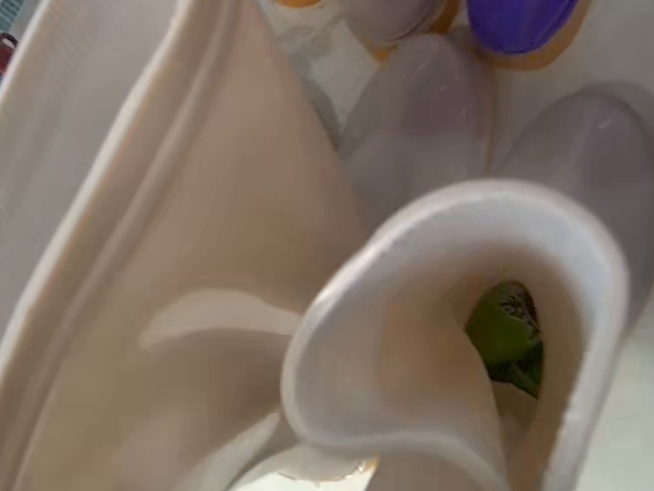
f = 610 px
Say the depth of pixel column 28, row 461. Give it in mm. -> 129 mm.
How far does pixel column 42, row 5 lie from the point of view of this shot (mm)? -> 138 mm.
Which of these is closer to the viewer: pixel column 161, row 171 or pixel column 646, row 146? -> Pixel column 161, row 171.
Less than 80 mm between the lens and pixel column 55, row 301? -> No.
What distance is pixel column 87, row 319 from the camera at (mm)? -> 129 mm.
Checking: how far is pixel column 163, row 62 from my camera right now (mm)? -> 120 mm.
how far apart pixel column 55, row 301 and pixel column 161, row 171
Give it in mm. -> 33 mm.
